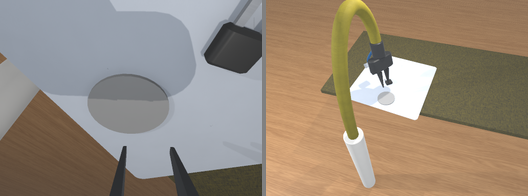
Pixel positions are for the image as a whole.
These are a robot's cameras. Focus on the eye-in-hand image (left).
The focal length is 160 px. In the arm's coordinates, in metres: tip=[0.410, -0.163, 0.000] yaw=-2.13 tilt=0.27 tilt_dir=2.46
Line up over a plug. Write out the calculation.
Plug: at (236, 43)
Spot straight below the gripper: (147, 96)
Error right in the picture ≈ 0.059 m
Error up in the picture ≈ 0.063 m
Picture right, in the arm's axes = (cos(yaw), sin(yaw)) = (cos(-2.13), sin(-2.13)) = (-0.531, -0.848)
Picture up, in the arm's axes = (-sin(yaw), cos(yaw)) = (0.848, -0.531)
Move = error right × picture right + error up × picture up = 0.059 × (-0.531, -0.848) + 0.063 × (0.848, -0.531) = (0.022, -0.083) m
Goal = tip + move = (0.410, -0.163) + (0.022, -0.083) = (0.432, -0.246) m
Distance to move = √(0.022² + (-0.083)²) = 0.086 m
Lined up before the move (within 0.02 m)? 0.086 ≥ 0.02, so no
